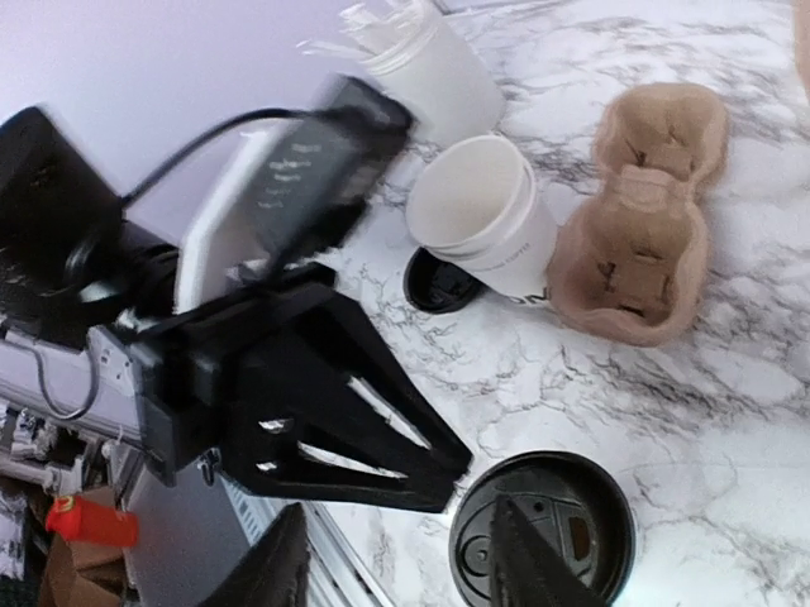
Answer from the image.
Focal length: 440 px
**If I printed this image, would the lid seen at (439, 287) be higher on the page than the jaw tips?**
Yes.

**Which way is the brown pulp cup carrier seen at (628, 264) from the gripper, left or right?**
Right.

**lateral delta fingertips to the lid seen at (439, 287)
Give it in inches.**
Right 1.7 in.

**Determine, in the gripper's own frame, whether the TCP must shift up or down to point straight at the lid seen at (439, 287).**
Down.

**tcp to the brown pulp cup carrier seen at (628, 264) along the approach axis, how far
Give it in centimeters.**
20.6 cm.

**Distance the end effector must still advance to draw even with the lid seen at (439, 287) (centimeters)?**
31.7 cm.

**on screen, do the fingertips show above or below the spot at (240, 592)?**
Above.

